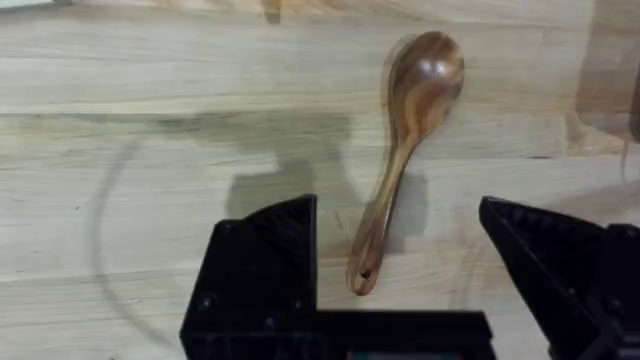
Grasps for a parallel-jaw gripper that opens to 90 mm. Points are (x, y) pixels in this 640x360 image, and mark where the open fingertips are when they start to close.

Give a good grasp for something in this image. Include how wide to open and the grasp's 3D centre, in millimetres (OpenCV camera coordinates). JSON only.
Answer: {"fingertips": [[377, 160], [415, 168]], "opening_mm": 39, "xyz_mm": [77, -18, 352]}

